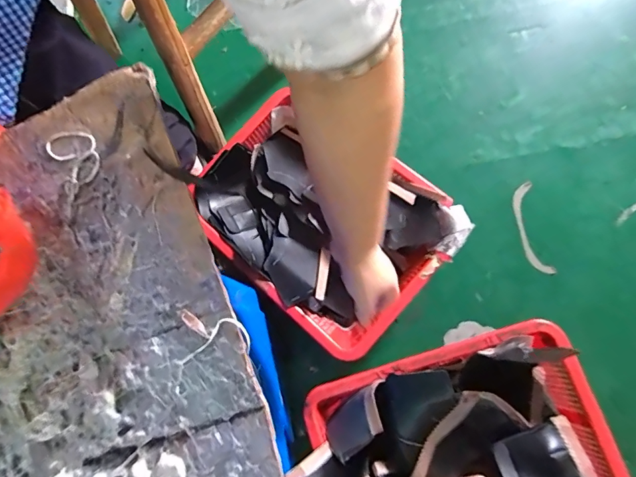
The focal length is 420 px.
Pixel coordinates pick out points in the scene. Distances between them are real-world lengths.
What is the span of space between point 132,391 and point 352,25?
290 mm

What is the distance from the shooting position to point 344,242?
17.07 inches

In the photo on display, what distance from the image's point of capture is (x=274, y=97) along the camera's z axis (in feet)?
2.382

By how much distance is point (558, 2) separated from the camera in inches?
32.93

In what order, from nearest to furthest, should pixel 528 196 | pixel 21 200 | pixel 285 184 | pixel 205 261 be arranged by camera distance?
1. pixel 205 261
2. pixel 21 200
3. pixel 285 184
4. pixel 528 196

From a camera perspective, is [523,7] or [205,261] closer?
[205,261]

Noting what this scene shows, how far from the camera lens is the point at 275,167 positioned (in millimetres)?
733

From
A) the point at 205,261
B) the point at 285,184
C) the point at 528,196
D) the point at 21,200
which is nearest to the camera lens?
the point at 205,261

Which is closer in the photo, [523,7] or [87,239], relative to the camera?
[87,239]

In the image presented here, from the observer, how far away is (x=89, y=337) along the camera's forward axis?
12.27 inches

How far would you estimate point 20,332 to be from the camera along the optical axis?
315mm

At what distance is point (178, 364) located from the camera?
0.299m

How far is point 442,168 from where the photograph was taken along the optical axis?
0.806 meters

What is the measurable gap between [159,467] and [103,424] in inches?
2.06

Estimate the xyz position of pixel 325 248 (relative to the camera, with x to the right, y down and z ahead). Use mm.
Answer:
(10, 16, 695)

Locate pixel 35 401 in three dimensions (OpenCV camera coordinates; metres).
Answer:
(-0.218, 0.124, 0.322)

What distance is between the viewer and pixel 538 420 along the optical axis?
0.664m

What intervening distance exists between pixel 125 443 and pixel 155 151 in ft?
0.698

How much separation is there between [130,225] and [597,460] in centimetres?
70.6

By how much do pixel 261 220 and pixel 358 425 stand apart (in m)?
0.362

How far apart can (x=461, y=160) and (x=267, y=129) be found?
37.3 centimetres

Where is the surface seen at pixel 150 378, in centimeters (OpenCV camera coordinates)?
(-12.0, 9.9, 30.0)

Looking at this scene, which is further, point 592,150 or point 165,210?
point 592,150
